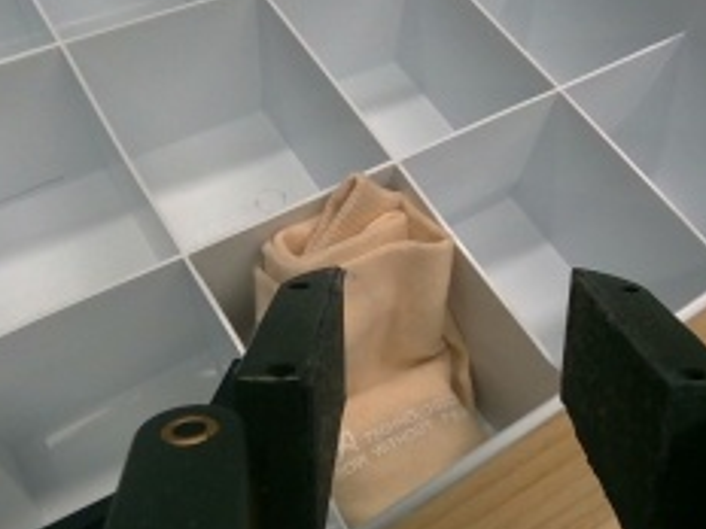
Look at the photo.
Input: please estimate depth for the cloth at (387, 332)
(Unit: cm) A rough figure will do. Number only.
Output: 18
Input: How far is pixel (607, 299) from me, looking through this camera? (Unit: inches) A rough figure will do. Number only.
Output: 3
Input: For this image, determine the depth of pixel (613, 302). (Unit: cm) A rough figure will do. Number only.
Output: 8
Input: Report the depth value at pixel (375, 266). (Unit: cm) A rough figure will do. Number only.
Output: 16
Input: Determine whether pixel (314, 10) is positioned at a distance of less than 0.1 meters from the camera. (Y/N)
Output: N
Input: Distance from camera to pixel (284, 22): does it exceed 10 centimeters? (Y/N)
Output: Y
